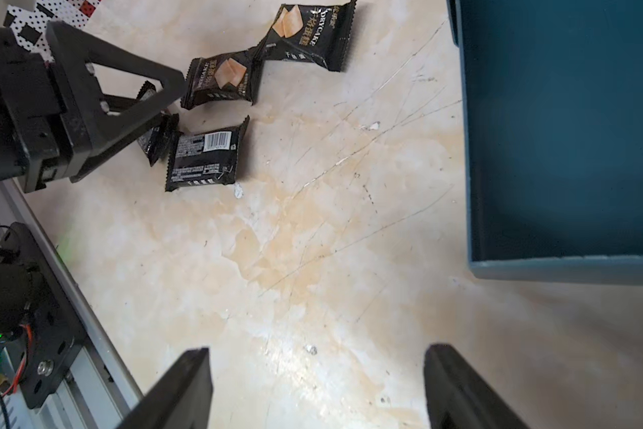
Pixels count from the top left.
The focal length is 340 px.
The fingertips would draw level with the bottom tray @ (x=611, y=93) after a forward move of 5 in.
To line up with the bottom tray @ (x=611, y=93), the gripper must shift right.
To point right at the bottom tray @ (x=611, y=93), the image-frame shift for the gripper is up.
